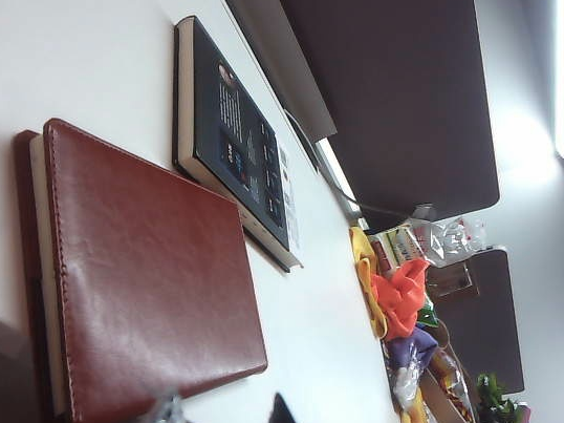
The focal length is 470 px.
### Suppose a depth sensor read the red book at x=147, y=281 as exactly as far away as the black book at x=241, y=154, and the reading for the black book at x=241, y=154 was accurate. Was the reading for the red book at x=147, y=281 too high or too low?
too high

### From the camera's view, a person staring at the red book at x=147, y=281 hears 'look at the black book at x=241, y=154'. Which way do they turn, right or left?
right

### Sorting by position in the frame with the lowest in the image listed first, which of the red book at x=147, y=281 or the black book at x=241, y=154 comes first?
the red book

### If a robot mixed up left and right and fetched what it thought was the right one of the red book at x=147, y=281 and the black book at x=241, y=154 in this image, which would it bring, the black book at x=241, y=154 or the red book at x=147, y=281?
the red book

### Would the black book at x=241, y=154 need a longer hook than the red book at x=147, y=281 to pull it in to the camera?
yes

